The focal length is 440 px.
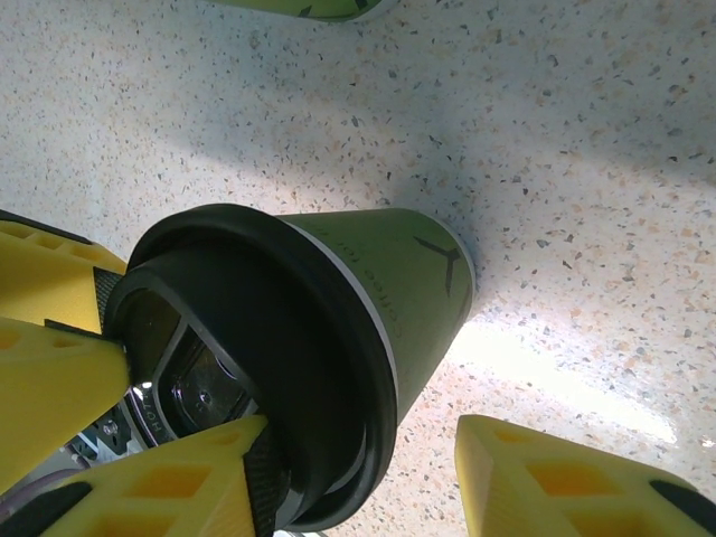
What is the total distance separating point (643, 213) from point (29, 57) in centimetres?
42.7

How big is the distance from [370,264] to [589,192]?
9.6 centimetres

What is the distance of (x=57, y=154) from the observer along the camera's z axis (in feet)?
1.15

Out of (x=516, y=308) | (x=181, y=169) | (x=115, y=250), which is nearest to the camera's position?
(x=516, y=308)

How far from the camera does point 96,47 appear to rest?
0.29 metres

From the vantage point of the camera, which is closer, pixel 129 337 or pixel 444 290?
pixel 129 337

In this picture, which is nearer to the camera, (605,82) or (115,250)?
(605,82)

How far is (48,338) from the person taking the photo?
105 millimetres

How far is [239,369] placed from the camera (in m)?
0.08

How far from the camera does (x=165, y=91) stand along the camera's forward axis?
26.3 centimetres

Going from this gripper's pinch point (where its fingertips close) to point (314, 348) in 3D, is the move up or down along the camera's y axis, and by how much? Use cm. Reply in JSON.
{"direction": "up", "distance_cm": 1.9}

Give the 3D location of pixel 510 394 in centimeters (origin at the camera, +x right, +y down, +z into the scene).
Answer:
(6.6, 5.3, 19.2)

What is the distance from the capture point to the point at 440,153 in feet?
0.60

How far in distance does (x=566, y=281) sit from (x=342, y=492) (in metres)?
0.12

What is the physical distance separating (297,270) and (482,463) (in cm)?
5.0

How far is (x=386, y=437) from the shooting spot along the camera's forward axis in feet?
0.31

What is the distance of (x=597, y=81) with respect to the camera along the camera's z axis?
0.15 meters

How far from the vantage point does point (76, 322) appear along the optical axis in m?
0.15

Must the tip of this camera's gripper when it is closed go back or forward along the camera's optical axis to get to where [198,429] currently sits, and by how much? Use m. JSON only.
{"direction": "forward", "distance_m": 0.021}

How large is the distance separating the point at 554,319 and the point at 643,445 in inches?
2.30

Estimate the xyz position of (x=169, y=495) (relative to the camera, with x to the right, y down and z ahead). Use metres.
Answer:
(-0.030, 0.035, 0.069)

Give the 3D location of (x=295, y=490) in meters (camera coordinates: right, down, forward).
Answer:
(-0.013, 0.046, 0.091)

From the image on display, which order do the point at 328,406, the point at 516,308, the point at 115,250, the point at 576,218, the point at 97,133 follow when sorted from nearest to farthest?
1. the point at 328,406
2. the point at 576,218
3. the point at 516,308
4. the point at 97,133
5. the point at 115,250

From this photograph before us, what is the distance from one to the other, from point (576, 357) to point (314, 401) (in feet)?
0.42

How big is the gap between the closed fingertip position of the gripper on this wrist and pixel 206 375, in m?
0.04

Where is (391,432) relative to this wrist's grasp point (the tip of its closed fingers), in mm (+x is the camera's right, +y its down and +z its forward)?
(5, 0, 1)

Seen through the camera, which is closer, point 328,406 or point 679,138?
point 328,406
